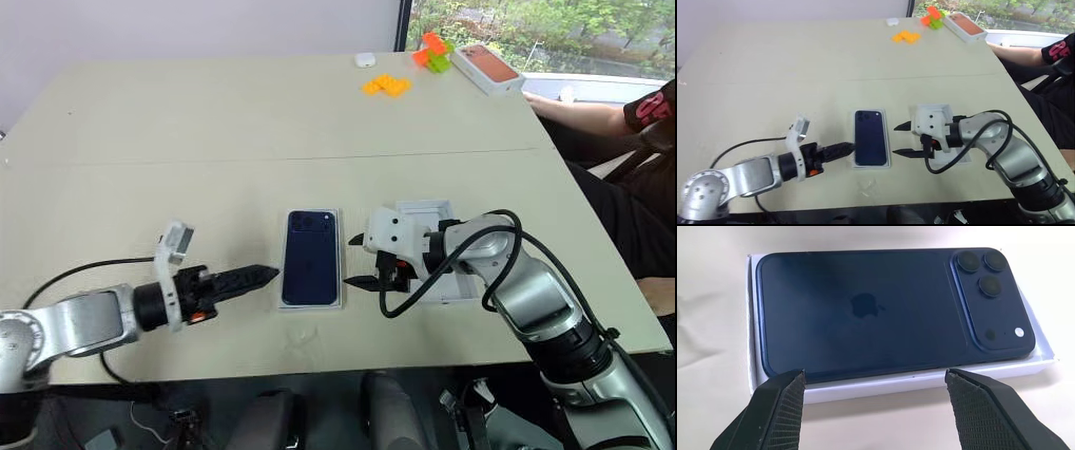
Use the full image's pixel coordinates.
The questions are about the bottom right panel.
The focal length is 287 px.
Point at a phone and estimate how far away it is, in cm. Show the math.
Pixel: (869, 312)
Edge pixels: (759, 319), (1024, 307)
Apparent span = sqrt((1024 - 759)^2 + (319 - 307)^2) = 265 px
Actual span ≈ 15.2 cm
Distance from the camera = focal length * actual span / apparent span = 287 * 15.2 / 265 = 16.5 cm
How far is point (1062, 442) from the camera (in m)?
0.061
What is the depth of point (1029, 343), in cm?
16.1
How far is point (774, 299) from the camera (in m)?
0.152
